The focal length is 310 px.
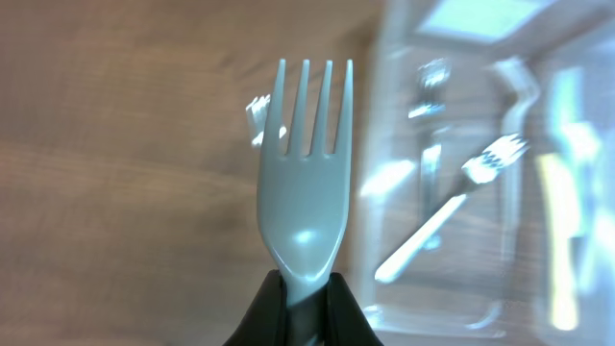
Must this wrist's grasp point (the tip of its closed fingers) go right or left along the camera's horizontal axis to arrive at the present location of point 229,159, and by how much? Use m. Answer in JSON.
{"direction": "left", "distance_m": 0.076}

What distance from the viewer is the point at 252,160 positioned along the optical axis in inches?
11.99

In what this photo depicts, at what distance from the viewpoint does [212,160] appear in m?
0.30

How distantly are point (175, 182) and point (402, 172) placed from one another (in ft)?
0.73

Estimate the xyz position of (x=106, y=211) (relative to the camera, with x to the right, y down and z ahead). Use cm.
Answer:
(-19.2, 3.6, 29.2)

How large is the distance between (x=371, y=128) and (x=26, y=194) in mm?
334

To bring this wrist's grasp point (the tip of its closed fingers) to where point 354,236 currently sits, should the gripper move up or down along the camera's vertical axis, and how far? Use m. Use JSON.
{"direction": "down", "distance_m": 0.028}

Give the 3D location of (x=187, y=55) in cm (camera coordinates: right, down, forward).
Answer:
(-11.9, -11.7, 30.5)

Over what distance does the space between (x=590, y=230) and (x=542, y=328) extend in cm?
11.1

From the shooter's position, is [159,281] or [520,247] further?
[520,247]

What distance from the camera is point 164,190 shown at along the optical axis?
0.30m

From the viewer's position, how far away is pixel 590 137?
1.065 ft

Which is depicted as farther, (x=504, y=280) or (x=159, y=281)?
(x=504, y=280)

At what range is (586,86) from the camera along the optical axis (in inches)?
12.99

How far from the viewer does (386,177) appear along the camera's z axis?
31.3 centimetres

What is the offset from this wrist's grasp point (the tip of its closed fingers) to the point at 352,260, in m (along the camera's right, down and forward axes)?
(0.043, 0.051, 0.211)

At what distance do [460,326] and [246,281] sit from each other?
0.22 metres

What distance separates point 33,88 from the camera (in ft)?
0.96

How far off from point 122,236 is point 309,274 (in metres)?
0.27

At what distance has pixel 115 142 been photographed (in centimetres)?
29.6

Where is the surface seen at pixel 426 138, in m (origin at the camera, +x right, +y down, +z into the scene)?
(0.119, -0.036, 0.317)

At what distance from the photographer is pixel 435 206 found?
12.37 inches

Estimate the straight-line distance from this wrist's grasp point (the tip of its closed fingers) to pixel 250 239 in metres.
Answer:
0.21
